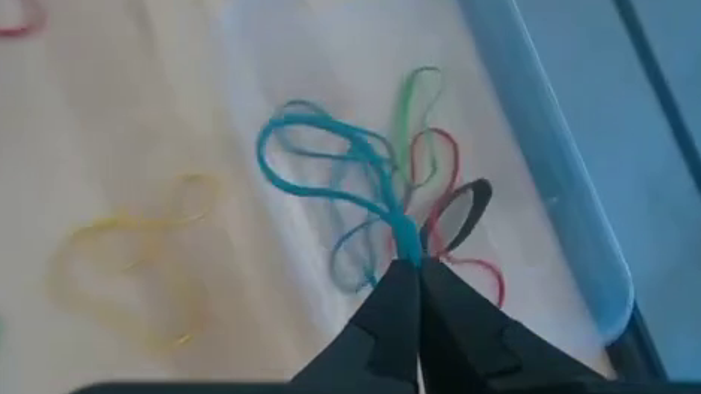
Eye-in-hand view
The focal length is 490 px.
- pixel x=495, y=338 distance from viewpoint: 69 millimeters
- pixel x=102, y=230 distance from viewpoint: 234 millimeters
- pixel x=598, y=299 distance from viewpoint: 320 millimeters
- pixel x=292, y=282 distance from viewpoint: 259 millimeters
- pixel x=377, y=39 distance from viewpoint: 301 millimeters
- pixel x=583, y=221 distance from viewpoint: 324 millimeters
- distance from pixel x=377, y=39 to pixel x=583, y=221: 182 millimeters
